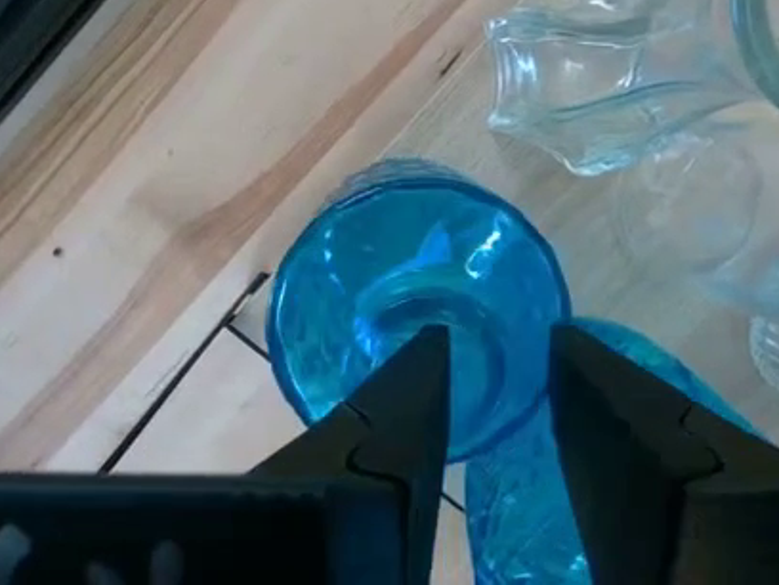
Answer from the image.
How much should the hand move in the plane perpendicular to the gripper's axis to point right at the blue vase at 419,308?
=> About 1.6 cm left and 0.9 cm up.
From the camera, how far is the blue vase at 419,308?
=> It's 10.7 cm away.
